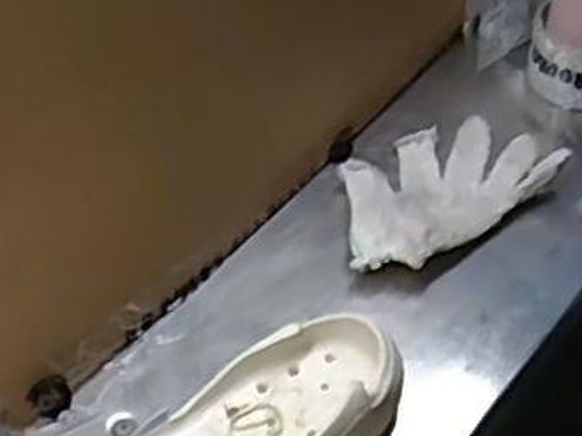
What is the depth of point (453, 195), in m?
0.769
